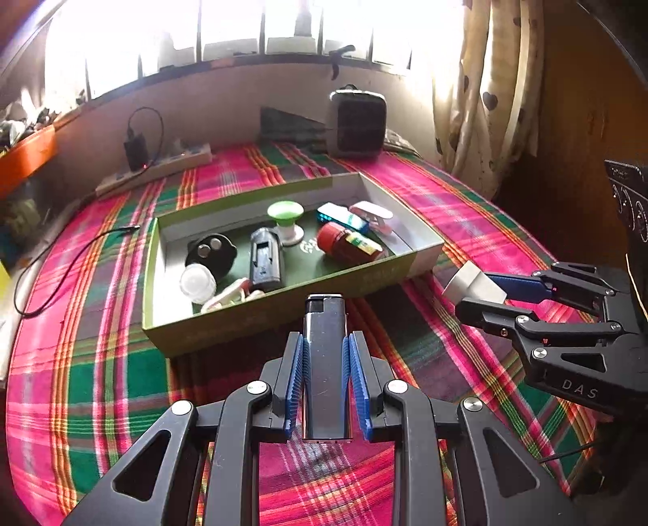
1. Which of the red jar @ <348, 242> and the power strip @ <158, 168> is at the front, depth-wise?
The red jar.
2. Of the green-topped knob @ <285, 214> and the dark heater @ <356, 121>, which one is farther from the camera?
The dark heater.
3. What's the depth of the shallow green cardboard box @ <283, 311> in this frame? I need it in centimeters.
~16.2 cm.
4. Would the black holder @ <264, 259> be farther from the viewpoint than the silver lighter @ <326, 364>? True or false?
True.
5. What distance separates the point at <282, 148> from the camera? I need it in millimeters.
~469 mm.
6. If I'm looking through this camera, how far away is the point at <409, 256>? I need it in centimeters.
~18.7 cm.
